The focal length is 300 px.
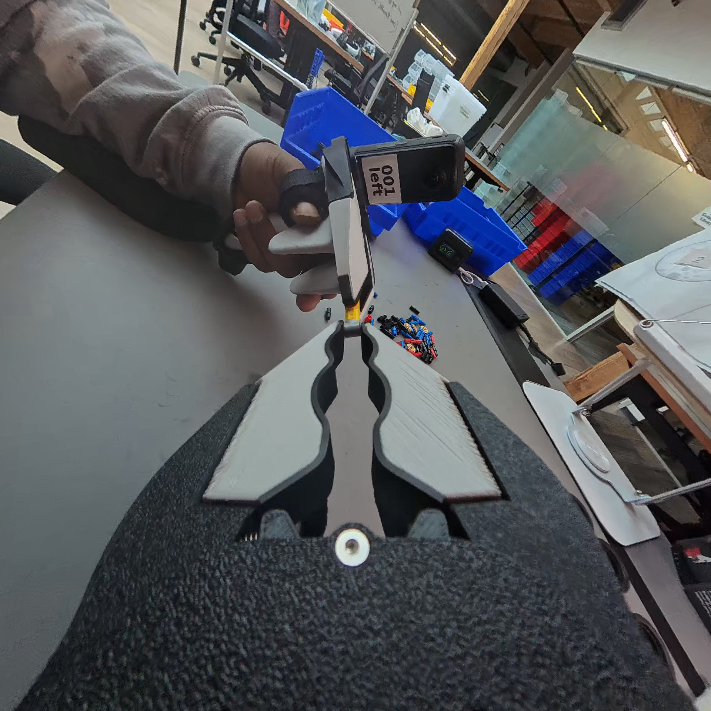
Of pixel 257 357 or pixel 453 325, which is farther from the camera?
pixel 453 325

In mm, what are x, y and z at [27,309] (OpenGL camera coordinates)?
(-190, 27, -173)

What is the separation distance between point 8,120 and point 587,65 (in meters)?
6.688

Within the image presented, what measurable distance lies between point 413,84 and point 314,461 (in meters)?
6.119

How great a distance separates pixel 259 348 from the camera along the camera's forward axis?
0.244 meters

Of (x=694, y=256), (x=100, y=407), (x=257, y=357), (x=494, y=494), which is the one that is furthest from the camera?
(x=694, y=256)

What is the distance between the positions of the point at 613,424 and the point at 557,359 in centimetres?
73.7

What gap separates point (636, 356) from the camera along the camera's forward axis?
1437 mm

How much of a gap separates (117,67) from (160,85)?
0.029 m

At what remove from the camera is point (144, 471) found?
6.15 inches

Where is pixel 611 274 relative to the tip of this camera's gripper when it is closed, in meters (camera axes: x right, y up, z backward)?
(0.398, 0.111, -0.311)

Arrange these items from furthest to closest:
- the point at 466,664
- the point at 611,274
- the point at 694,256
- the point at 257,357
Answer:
the point at 611,274
the point at 694,256
the point at 257,357
the point at 466,664

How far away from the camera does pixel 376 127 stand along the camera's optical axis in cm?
62.9

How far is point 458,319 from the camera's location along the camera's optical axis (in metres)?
0.500

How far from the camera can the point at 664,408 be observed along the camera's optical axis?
1410 millimetres

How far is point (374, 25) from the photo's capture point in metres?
1.797

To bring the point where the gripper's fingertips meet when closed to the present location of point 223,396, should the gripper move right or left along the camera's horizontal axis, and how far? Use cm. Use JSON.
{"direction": "left", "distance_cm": 9.0}

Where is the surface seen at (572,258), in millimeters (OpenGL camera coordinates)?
(3059, 1364, -4202)

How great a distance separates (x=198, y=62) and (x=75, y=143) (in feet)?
11.664

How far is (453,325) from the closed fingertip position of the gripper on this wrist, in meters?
0.359

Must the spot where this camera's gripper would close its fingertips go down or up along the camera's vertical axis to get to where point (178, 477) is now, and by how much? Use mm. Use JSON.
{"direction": "down", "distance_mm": 42}

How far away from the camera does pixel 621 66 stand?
153.56 inches

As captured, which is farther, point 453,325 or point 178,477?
point 453,325

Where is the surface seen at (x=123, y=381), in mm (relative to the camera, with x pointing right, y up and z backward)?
(-137, -16, -177)

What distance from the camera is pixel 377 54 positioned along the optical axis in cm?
291.1

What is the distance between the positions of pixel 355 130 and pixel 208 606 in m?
0.780

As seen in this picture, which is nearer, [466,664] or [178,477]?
[466,664]
